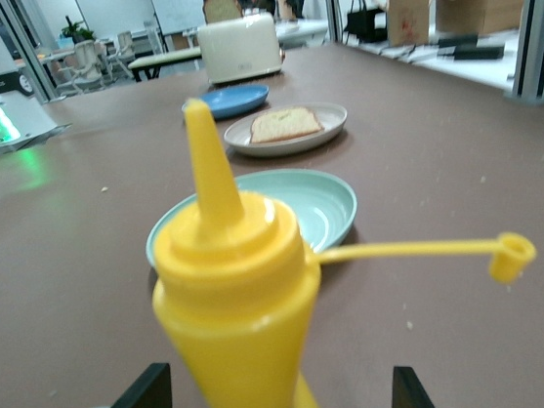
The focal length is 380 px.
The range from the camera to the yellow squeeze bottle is 8 centimetres.
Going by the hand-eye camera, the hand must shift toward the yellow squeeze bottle up.
